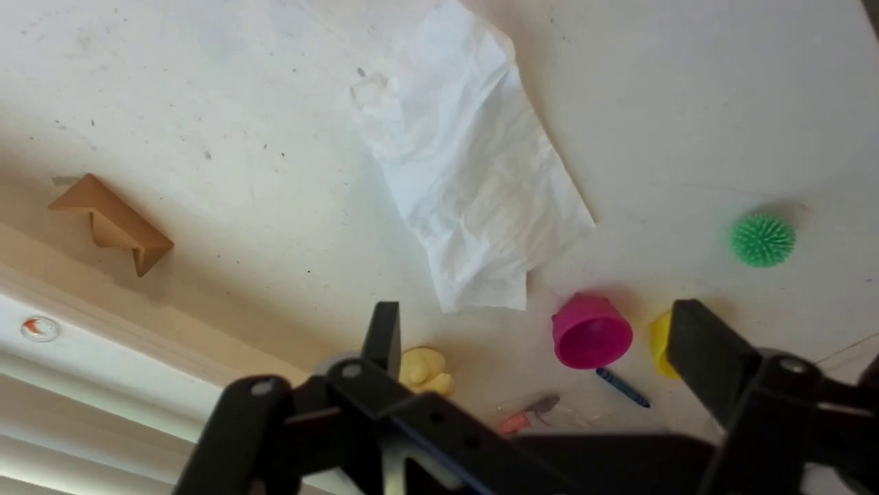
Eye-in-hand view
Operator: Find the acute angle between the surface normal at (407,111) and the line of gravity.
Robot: 33°.
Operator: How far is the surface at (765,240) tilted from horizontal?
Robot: 22°.
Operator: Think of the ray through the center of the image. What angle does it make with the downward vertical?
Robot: 36°.
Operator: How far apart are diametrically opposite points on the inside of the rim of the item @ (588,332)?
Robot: 6 centimeters.
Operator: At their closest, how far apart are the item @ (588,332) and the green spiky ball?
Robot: 9 centimeters.
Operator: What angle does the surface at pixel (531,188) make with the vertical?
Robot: 73°.
